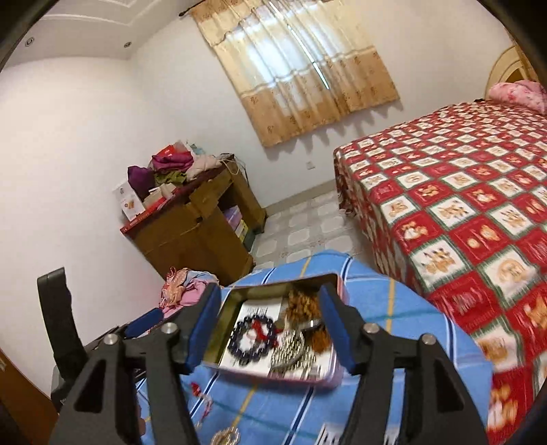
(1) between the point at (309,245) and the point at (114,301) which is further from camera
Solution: The point at (309,245).
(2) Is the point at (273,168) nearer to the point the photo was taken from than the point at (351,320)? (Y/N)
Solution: N.
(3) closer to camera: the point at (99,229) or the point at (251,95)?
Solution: The point at (99,229).
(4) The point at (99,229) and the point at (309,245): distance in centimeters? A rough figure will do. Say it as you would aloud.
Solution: One hundred forty-nine centimetres.
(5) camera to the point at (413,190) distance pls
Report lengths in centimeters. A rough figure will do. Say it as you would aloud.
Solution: Forty-one centimetres.
